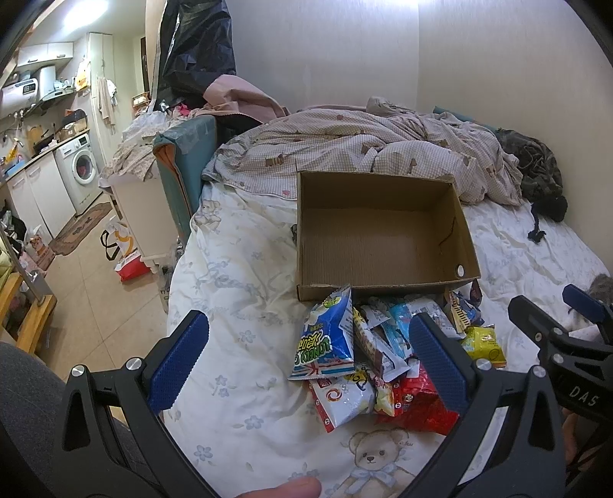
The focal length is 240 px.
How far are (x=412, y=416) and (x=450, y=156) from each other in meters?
0.616

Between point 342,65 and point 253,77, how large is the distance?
25.51 inches

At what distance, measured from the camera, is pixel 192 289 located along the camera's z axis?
37.6cm

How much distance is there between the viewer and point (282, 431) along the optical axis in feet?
0.671

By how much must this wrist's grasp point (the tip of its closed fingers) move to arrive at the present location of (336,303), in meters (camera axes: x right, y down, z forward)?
(0.032, 0.029, 0.126)

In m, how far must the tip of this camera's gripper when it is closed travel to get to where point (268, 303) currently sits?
0.243

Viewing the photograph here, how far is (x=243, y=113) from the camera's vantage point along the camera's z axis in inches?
35.93

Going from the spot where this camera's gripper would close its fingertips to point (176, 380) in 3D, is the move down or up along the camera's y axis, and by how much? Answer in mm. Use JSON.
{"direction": "down", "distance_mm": 18}

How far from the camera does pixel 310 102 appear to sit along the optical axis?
4.921 feet

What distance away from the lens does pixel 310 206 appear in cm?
43.3

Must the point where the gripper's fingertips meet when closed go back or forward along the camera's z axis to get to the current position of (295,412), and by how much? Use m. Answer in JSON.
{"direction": "forward", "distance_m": 0.095}

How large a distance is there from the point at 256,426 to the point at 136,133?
90.9 centimetres

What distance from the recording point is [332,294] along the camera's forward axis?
281mm

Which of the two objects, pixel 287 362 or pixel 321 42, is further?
pixel 321 42

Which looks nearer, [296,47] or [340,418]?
[340,418]

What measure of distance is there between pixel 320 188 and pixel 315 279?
0.494 feet

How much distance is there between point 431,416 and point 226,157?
2.895 feet

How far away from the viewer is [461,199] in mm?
604

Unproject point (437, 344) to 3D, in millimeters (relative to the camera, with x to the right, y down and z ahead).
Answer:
(51, 39, 77)

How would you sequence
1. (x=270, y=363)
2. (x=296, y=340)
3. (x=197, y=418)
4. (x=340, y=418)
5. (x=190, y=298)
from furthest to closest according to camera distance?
(x=190, y=298) → (x=296, y=340) → (x=270, y=363) → (x=197, y=418) → (x=340, y=418)

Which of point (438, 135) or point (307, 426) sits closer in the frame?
point (307, 426)

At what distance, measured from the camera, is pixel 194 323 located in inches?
3.63

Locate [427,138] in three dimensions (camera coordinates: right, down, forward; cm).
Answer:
(41.3, -36.9, 67.8)

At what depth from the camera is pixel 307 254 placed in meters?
0.403

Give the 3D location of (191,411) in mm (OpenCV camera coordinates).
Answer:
(-142, 204, 209)

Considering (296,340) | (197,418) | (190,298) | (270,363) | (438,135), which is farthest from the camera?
(438,135)

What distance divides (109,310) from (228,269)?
94.8 cm
